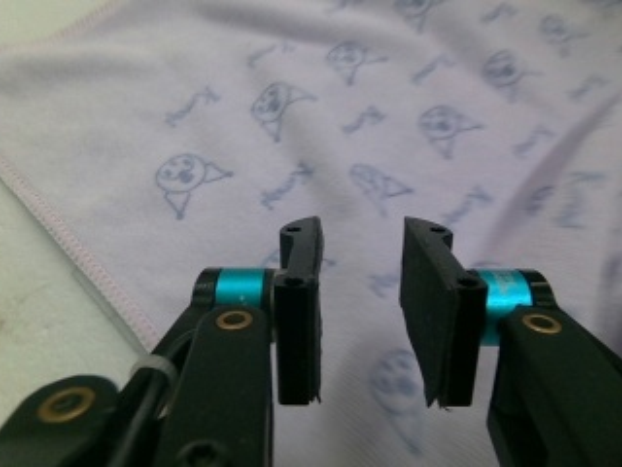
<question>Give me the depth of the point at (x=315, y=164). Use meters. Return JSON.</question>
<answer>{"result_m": 0.180}</answer>
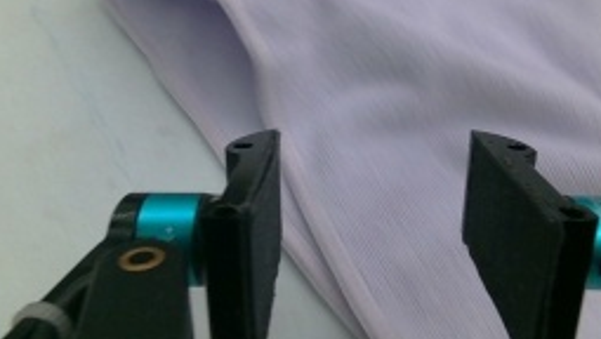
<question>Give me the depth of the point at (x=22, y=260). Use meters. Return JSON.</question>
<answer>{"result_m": 0.165}</answer>
